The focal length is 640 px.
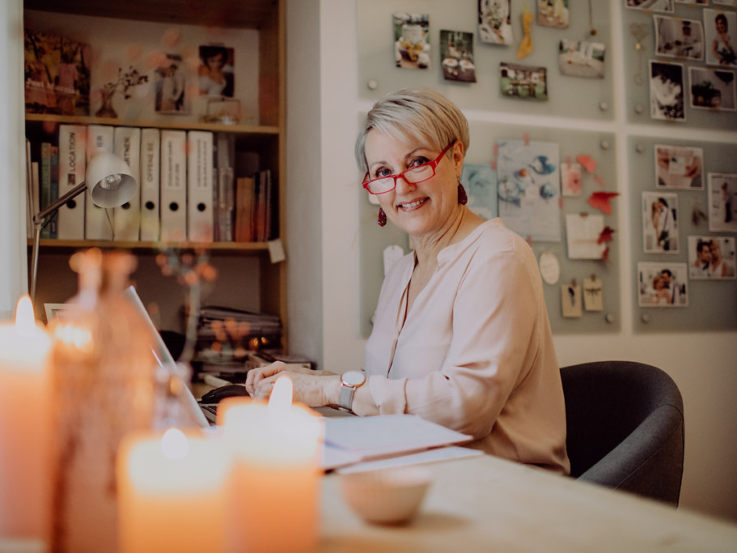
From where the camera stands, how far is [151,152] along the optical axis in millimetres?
2176

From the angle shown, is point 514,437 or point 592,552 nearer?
point 592,552

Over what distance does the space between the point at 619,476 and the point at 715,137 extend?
1811mm

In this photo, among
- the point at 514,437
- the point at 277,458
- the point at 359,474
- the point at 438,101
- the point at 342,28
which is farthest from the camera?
the point at 342,28

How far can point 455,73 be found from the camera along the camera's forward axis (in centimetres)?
211

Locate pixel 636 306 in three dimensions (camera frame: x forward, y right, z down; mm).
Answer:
(2270, 942, 105)

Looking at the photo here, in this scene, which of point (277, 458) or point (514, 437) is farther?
point (514, 437)

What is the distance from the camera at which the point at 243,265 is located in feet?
8.51

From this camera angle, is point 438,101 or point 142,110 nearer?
point 438,101

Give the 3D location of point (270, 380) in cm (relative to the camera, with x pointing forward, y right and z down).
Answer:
(135, -21, 22)

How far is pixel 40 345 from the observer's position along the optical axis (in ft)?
1.42

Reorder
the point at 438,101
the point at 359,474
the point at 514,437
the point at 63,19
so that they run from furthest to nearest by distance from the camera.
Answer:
1. the point at 63,19
2. the point at 438,101
3. the point at 514,437
4. the point at 359,474

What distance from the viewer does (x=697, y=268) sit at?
234cm

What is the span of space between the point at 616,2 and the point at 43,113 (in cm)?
204

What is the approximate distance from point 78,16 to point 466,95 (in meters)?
1.53

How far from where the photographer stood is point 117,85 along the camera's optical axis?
8.00ft

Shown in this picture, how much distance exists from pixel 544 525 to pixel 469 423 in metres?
0.58

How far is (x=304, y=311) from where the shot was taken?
213cm

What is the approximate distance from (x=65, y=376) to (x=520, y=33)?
2.10 m

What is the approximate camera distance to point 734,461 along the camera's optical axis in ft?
7.69

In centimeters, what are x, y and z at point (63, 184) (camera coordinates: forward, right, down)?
(208, -100, -30)

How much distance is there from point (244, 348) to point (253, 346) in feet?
0.12

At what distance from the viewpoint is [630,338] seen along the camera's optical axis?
2256mm
